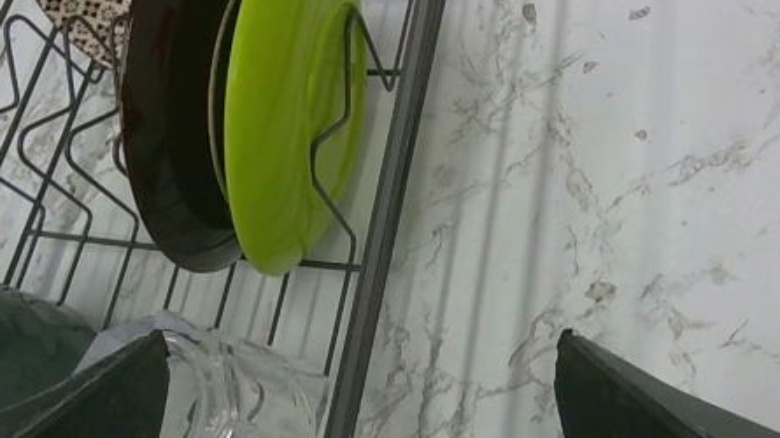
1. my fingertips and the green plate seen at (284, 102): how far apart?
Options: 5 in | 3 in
5 in
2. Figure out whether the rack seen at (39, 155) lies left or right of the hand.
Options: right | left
left
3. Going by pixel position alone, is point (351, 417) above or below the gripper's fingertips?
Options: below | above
below
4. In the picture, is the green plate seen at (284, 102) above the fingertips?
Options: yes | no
yes
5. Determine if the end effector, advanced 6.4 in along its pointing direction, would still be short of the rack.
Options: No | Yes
Yes
